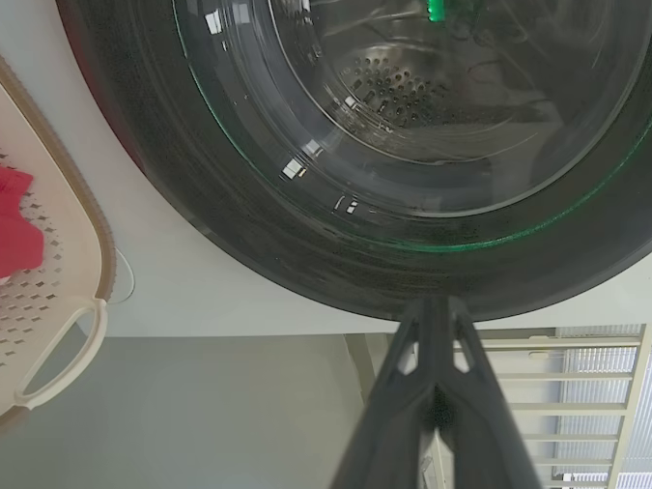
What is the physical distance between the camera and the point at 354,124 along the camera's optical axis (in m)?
0.40

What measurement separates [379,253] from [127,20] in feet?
0.79

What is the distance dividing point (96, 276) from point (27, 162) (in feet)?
0.37

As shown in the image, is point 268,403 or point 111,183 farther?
point 268,403

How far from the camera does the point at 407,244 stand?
1.284 ft

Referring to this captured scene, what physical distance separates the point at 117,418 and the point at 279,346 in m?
0.50

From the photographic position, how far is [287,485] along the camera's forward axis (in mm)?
1147

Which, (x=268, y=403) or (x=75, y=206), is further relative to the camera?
(x=268, y=403)

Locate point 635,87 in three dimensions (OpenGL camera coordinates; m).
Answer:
(0.216, 0.112, -0.292)

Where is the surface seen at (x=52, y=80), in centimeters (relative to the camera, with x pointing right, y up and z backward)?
(-21.4, 13.1, -42.0)

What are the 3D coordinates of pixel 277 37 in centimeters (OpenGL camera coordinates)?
(-3.6, 16.0, -37.4)

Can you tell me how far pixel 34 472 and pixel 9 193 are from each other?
0.31 metres

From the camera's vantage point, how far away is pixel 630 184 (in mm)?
310

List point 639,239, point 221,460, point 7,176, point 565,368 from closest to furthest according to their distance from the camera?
point 639,239 < point 7,176 < point 221,460 < point 565,368

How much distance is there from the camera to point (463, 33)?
0.34 meters

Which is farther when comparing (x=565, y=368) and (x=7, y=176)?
(x=565, y=368)

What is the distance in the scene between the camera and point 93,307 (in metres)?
0.47

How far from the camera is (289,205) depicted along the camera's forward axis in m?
0.39

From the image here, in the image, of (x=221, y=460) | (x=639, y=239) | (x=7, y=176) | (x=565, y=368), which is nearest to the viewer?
(x=639, y=239)

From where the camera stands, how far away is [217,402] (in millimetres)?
912

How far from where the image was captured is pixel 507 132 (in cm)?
36.2

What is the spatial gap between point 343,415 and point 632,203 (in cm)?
136.1

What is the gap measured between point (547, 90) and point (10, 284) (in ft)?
1.64
